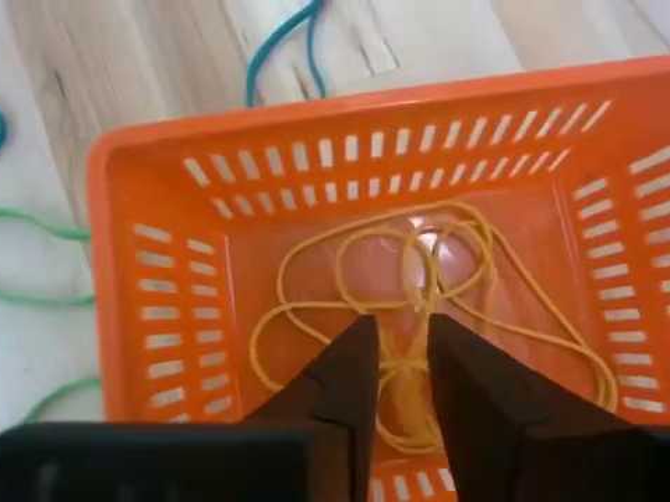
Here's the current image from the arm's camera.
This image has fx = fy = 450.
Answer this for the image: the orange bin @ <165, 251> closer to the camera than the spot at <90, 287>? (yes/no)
Yes.
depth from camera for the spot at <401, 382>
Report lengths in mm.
149
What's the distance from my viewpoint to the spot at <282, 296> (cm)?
15.4
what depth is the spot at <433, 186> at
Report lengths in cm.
15.1
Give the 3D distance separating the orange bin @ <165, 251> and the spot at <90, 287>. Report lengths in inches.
2.2
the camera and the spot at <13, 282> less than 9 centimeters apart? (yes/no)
No.
